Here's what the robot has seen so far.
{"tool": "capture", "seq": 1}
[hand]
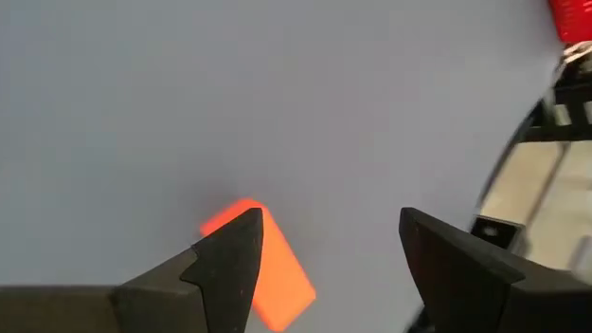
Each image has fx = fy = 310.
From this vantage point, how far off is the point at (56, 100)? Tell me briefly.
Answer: 123 mm.
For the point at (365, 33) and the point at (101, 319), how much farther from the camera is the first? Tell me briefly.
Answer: 179 mm behind.
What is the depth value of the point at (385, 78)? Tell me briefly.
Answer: Roughly 225 mm from the viewpoint.
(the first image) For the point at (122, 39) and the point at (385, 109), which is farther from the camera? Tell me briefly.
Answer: Farther: the point at (385, 109)
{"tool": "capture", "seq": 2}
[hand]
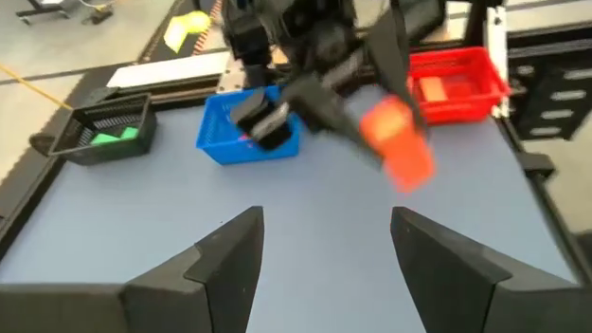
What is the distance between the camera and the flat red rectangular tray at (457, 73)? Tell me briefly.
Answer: Close to 479 mm.
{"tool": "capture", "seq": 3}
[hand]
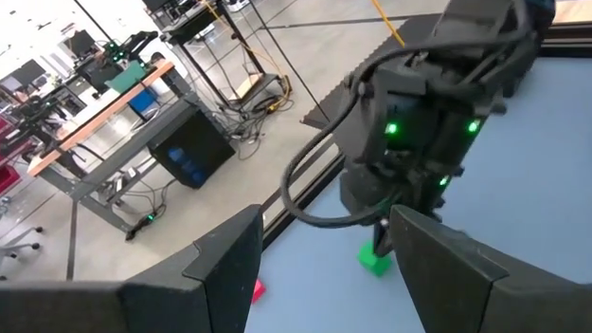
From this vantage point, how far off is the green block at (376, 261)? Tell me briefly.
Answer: The depth is 393 mm.
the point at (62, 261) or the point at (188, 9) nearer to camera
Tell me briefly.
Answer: The point at (188, 9) is closer.
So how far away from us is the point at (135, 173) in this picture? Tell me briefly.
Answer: I'd say 2745 mm.
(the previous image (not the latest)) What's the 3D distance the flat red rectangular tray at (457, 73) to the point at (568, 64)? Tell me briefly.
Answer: It's about 178 mm.
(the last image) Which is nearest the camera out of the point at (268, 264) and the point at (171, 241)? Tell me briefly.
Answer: That's the point at (268, 264).
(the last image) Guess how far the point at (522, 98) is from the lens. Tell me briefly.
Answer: The camera is 483 mm from the point at (522, 98).
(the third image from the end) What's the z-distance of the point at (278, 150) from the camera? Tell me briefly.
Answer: Around 175 mm.
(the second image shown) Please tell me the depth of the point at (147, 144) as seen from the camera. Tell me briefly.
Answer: The depth is 525 mm.
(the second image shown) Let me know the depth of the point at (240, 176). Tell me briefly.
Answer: I'd estimate 461 mm.
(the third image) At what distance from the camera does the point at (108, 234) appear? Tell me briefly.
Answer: Somewhere near 2777 mm.
